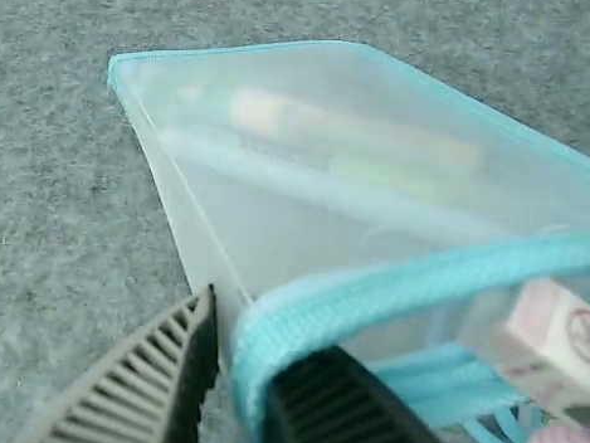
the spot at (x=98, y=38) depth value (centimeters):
30
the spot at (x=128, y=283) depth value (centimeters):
22
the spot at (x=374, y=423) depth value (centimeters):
9
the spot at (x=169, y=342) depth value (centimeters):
11
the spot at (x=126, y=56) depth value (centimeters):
28
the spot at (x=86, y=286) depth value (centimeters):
21
